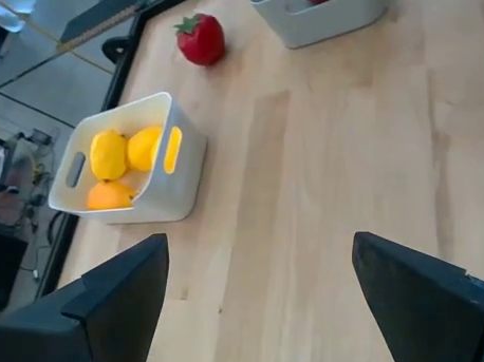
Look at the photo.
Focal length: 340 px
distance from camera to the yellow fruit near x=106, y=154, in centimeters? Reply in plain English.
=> Relative to the camera, the yellow fruit near x=106, y=154 sits at a depth of 43.8 centimeters.
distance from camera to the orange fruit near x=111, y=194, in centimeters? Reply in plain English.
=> Relative to the camera, the orange fruit near x=111, y=194 sits at a depth of 43.6 centimeters.
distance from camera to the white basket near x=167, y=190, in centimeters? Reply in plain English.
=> Relative to the camera, the white basket near x=167, y=190 sits at a depth of 37.4 centimeters.
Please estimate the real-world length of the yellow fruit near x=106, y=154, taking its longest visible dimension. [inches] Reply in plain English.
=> Physically, the yellow fruit near x=106, y=154 is about 2.6 inches in length.
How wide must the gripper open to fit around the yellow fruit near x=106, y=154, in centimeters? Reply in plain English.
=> The yellow fruit near x=106, y=154 is approximately 4.4 centimeters in width.
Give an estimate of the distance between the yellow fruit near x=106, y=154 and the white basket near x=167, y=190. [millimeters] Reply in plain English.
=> Measured point to point, the yellow fruit near x=106, y=154 and the white basket near x=167, y=190 are 120 millimeters apart.
